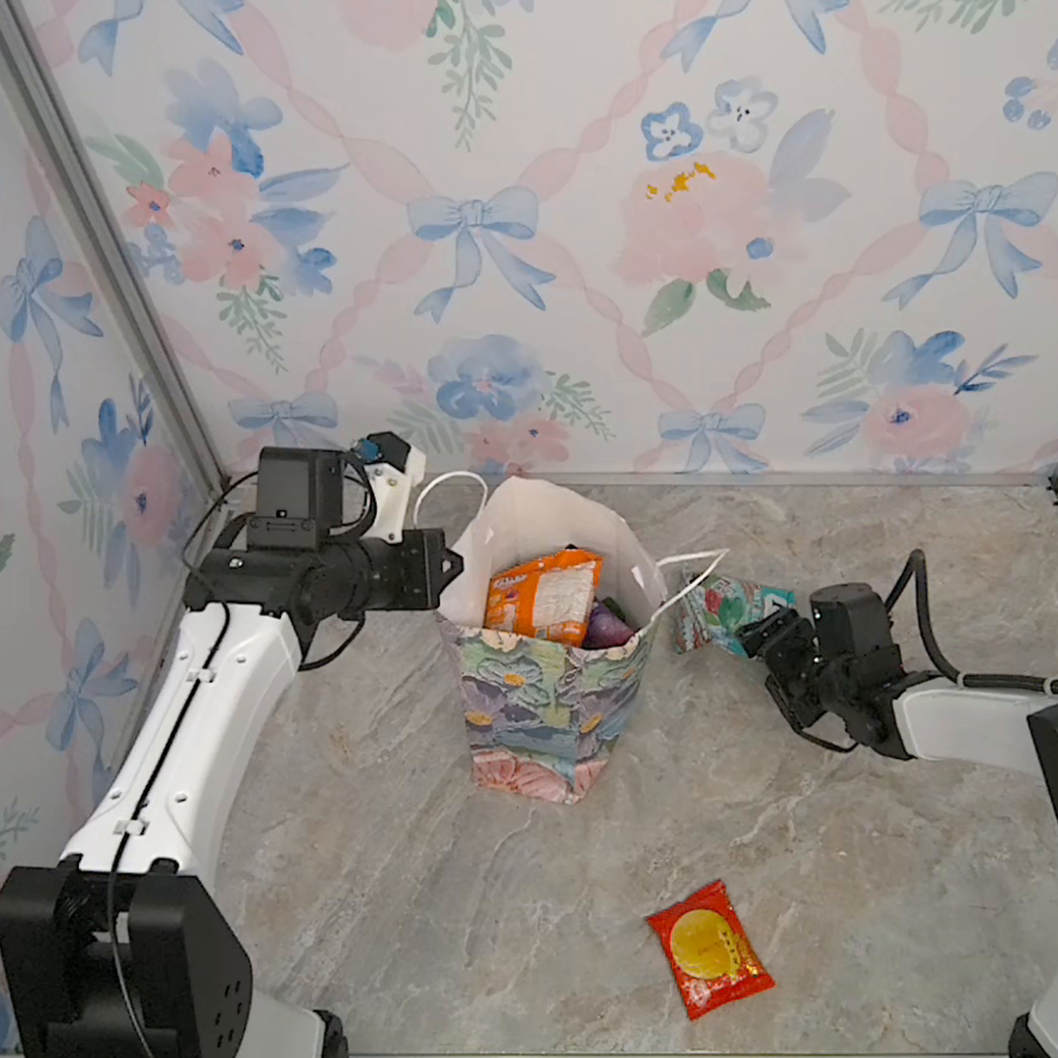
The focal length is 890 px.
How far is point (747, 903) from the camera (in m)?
0.873
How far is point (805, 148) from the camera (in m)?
0.929
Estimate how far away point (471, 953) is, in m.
0.841
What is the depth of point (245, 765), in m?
0.519
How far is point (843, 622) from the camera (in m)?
0.798
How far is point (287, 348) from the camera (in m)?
1.105
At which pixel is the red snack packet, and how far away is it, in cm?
(713, 960), 82.5 cm
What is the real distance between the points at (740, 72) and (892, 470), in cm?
59.7
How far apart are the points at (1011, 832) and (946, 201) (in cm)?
67.2
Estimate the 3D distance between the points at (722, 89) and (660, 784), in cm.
71.1
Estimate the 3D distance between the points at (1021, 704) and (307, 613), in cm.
48.1
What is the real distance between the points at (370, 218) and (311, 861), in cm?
68.4
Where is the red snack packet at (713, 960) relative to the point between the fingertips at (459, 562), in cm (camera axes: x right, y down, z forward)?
23.4, 36.8, 0.0
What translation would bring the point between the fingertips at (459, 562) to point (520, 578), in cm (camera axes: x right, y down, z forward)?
5.0, 1.5, 7.7
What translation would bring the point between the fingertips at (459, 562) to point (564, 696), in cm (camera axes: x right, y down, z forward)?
9.8, 11.9, -3.1
